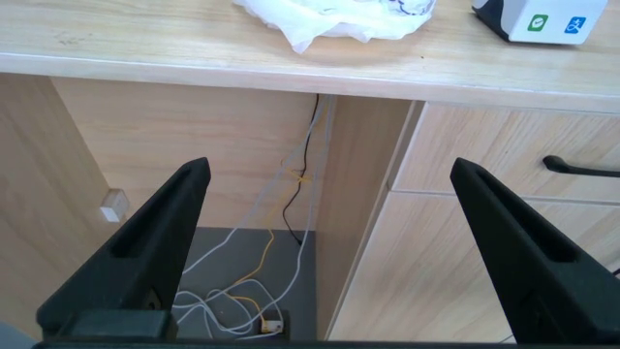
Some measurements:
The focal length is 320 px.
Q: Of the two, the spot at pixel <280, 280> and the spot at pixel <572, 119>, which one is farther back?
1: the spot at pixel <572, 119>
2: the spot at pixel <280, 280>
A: 2
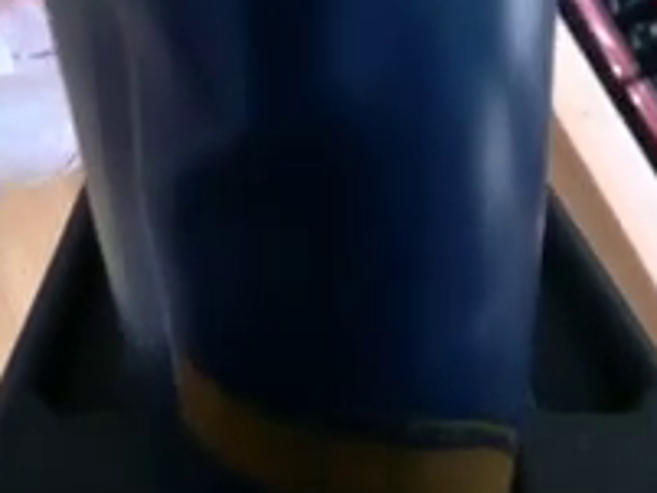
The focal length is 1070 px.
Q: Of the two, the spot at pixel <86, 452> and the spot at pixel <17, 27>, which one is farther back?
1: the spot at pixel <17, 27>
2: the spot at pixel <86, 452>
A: 1
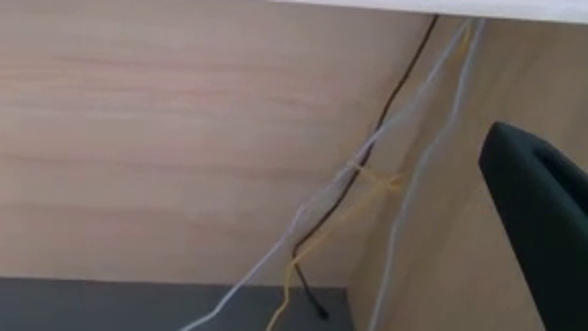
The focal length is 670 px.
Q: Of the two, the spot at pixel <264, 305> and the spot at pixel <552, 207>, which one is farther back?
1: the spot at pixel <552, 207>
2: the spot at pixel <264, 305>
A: 2
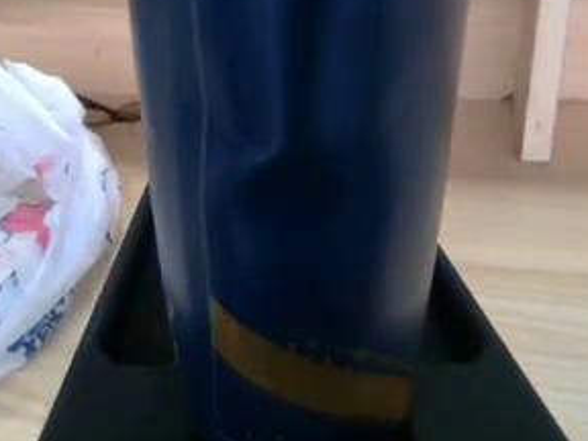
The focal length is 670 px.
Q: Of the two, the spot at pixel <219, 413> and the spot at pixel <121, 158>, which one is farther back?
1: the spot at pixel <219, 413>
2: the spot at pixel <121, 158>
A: 2
